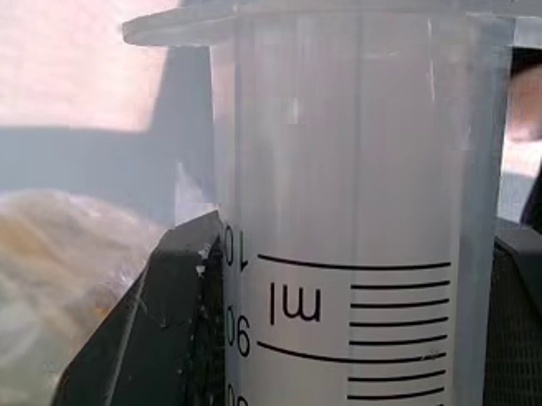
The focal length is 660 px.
### How far back from the lens is the surface at (x=486, y=48) in centimetres?
7.6 centimetres

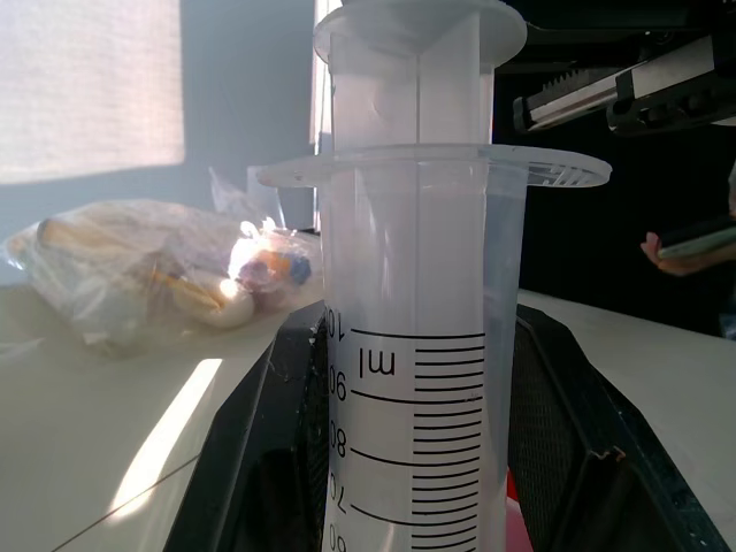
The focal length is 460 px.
### How far back from the lens is the surface at (x=137, y=38) in centimetres?
76.7 centimetres

